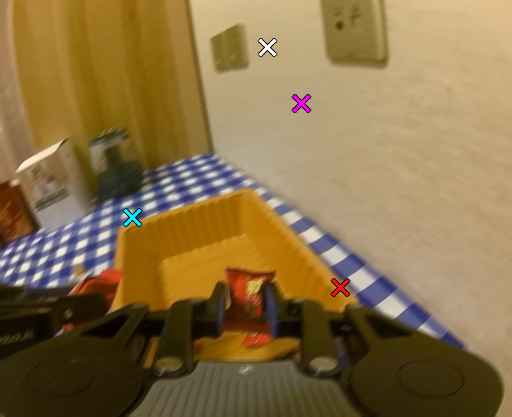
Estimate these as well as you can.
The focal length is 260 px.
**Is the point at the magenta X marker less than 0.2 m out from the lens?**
no

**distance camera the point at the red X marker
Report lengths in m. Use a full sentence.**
From the viewpoint of this photo, the point at the red X marker is 0.219 m away.

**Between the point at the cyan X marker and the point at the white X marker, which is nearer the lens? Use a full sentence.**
In the comparison between the point at the white X marker and the point at the cyan X marker, the closer to the camera is the point at the white X marker.

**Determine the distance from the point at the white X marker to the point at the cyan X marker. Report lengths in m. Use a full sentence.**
The vector from the point at the white X marker to the point at the cyan X marker has a length of 0.426 m.

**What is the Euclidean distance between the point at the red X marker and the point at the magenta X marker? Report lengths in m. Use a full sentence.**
The straight-line distance between the point at the red X marker and the point at the magenta X marker is 0.261 m.

